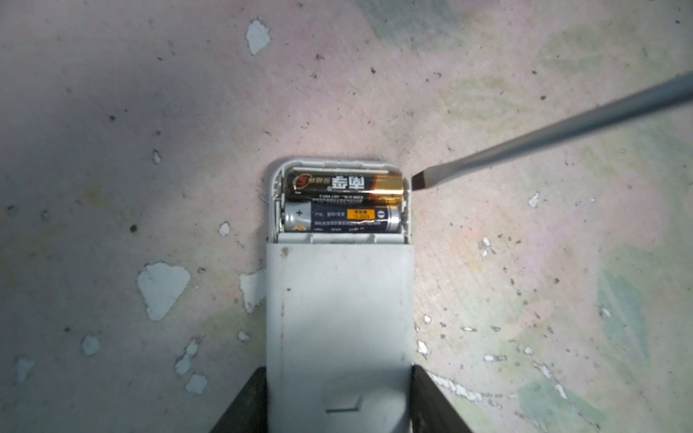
<question>Work out how long the black battery located at x=306, y=215 is. I need it in centimetres. Round it. Spell it out.</question>
<answer>four centimetres</answer>
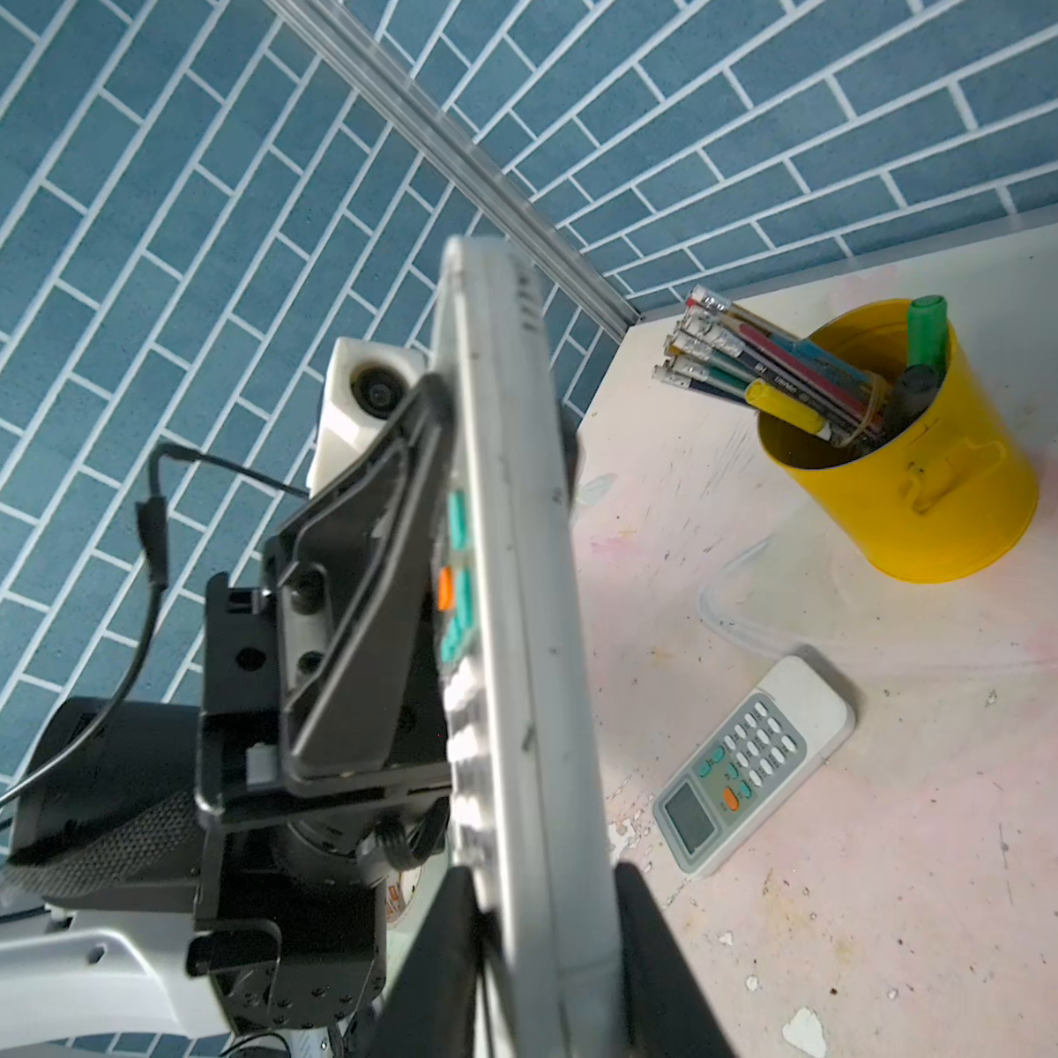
<question>Work out how long the remote control located at x=787, y=725 is. I need it in centimetres. Round it. Spell it out.</question>
<answer>thirteen centimetres</answer>
